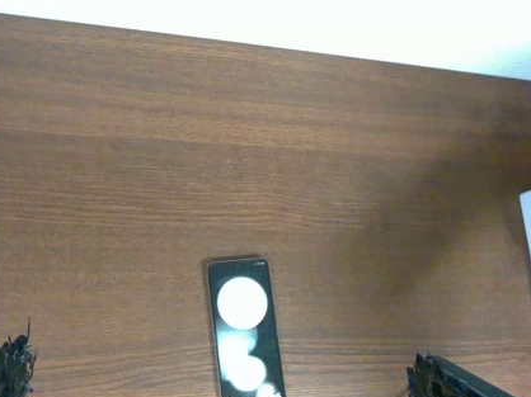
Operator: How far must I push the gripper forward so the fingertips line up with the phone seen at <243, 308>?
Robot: roughly 11.8 inches
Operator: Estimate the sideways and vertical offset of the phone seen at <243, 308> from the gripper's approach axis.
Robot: right: 0.7 inches, then down: 8.2 inches
